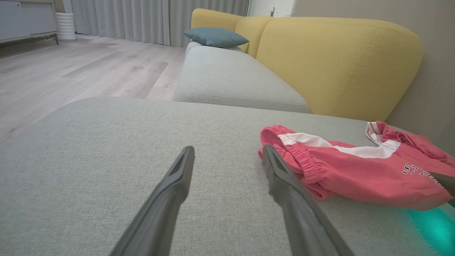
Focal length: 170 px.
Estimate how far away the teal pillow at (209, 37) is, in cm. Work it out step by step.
Real span ≈ 54.4 cm
Opposite edges: (188, 37), (244, 37)
Apparent span = 244 - 188 = 56 px
Depth = focal length * real span / apparent span = 170 * 54.4 / 56 = 165.1 cm
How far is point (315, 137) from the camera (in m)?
0.262
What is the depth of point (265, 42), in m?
1.400
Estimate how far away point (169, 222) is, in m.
0.067
